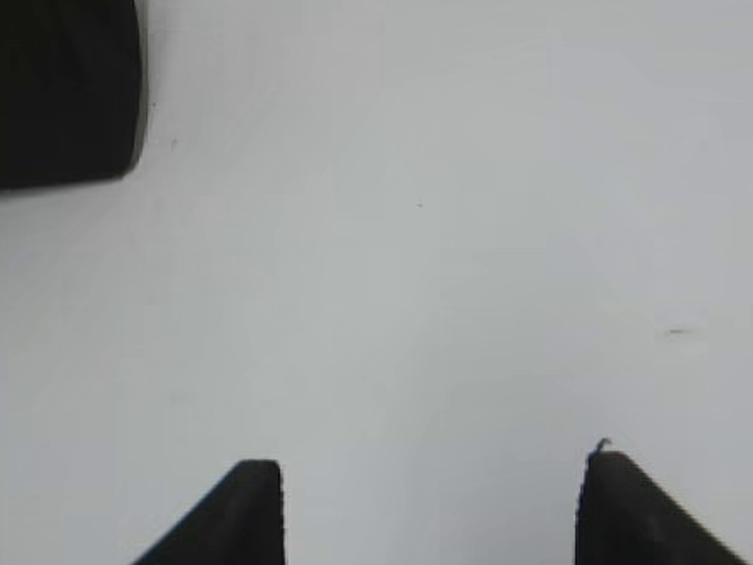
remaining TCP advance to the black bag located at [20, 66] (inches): 11.6
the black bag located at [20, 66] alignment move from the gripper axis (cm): 17.9 left, 3.5 up
